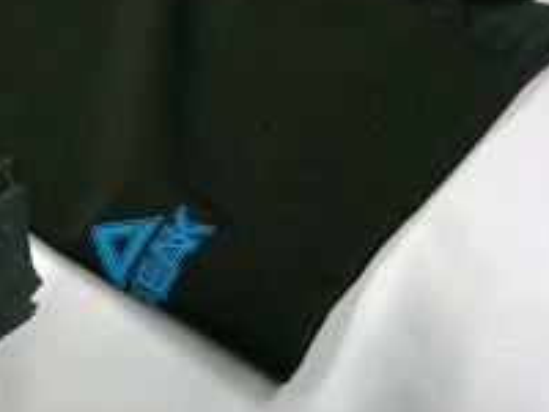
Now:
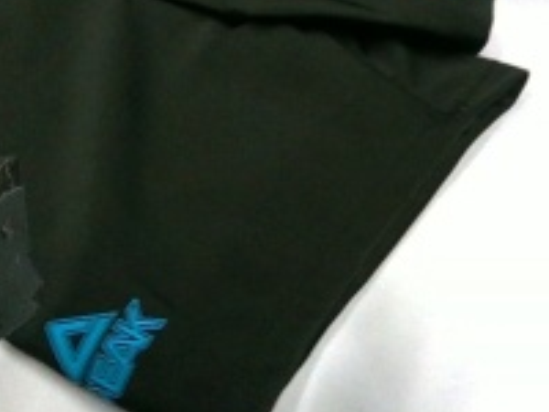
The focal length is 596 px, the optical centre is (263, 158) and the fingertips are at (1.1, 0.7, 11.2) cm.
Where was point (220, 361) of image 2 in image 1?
[270, 269]
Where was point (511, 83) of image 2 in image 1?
out of view
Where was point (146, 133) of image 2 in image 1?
[193, 59]
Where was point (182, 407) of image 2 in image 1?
[231, 312]
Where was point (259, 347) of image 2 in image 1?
[311, 258]
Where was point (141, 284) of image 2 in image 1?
[188, 193]
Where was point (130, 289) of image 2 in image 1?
[177, 197]
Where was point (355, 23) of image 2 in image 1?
out of view
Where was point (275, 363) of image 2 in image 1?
[328, 276]
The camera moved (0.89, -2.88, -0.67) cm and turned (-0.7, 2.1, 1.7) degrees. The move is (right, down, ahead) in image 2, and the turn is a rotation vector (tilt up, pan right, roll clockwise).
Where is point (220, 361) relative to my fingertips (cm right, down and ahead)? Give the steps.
In image 1: (270, 269)
Lens distortion: small
Corrected for the turn = (270, 269) rotated by (0.7, -2.1, -1.7) degrees = (251, 262)
Parallax in y = 262 - 361 = -99 px
Pixels from centre = 262 - 158 = 104 px
Depth = (focal length * move down - pixels from centre * move ahead) / parallax = (596 * (-2.88) - 104 * (-0.67)) / (-99) = (-1716.48 - (-69.68)) / (-99) = -1646.8 / (-99) = 16.6 cm
Right of the camera = (x - centre x) * depth / focal length = (220 - 263) * 16.6 / 596 = -1.2 cm
Down from the camera = (y - centre y) * depth / focal length = (361 - 158) * 16.6 / 596 = 5.7 cm
From the fingertips = (right, down, depth) - fingertips = (-1.2, 5.7, 16.6) - (1.1, 0.7, 11.2) = (-2.3, 5.0, 5.4) cm
Between the fingers? no
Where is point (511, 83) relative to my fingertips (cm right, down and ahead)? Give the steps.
In image 1: out of view, so can't triangulate
Depth by eye ≈ 25.2 cm
Right of the camera = (x - centre x) * depth / focal length = (511 - 263) * 25.2 / 596 = 10.5 cm
Down from the camera = (y - centre y) * depth / focal length = (83 - 158) * 25.2 / 596 = -3.2 cm
From the fingertips = (right, down, depth) - fingertips = (10.5, -3.2, 25.2) - (1.1, 0.7, 11.2) = (9.4, -3.9, 14.0) cm
Between the fingers? no
